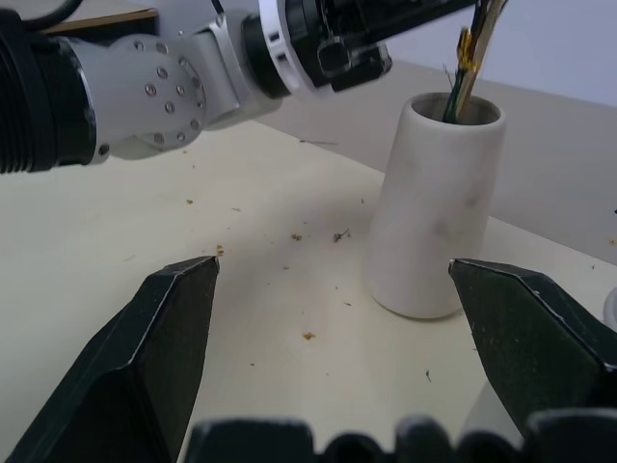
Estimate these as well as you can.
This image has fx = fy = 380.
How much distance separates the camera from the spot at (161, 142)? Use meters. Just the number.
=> 0.207
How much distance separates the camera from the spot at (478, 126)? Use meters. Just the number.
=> 0.192
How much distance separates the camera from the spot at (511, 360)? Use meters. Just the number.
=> 0.077
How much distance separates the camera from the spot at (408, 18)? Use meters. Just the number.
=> 0.188
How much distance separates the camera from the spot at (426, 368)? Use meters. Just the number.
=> 0.243
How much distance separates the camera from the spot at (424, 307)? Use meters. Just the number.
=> 0.257
